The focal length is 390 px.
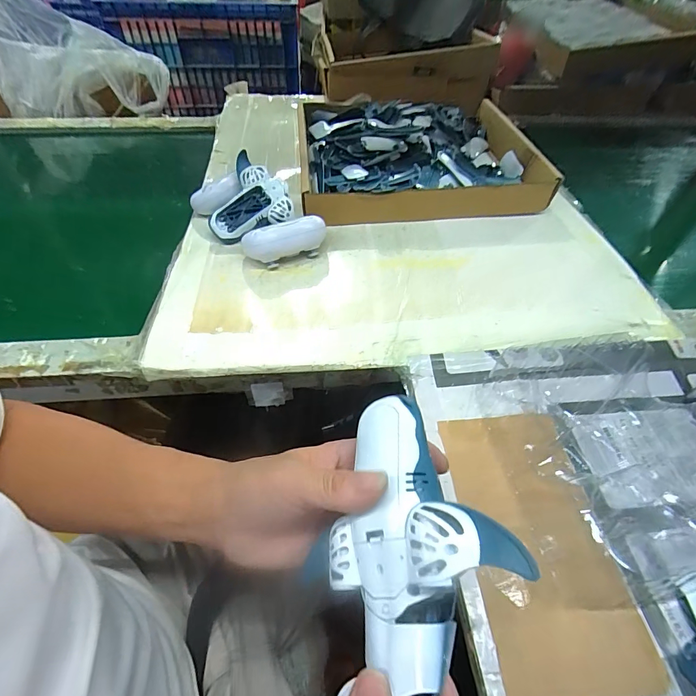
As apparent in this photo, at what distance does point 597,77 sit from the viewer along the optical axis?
2.907ft

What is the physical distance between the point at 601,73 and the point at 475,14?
368mm

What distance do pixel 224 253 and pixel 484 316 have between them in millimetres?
363

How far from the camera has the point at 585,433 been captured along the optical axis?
1.220 ft

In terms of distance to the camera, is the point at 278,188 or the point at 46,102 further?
the point at 46,102

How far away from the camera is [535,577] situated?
0.175m

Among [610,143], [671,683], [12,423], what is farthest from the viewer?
[610,143]

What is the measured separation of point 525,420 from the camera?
380 millimetres

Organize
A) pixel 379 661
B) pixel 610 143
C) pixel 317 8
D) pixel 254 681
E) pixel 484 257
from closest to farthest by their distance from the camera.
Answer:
pixel 379 661 → pixel 254 681 → pixel 484 257 → pixel 610 143 → pixel 317 8

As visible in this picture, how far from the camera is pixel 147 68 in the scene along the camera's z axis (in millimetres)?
954

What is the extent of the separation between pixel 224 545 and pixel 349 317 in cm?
27.9

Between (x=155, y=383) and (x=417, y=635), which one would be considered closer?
(x=417, y=635)

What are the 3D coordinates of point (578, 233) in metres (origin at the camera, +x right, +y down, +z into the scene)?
(0.339, -0.169, 0.579)

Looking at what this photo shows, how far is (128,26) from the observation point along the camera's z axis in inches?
53.18

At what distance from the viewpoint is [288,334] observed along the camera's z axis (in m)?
0.445

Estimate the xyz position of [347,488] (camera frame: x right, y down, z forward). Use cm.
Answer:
(0.0, 7.9, 22.0)

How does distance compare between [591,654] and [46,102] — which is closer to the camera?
[591,654]

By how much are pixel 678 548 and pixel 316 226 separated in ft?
1.587

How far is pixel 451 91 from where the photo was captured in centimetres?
93.9

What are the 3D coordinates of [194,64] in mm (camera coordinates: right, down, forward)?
(-556, -1030, 1427)

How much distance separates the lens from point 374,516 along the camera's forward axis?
0.221 m

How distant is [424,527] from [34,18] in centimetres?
142.4

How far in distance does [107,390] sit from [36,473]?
160mm
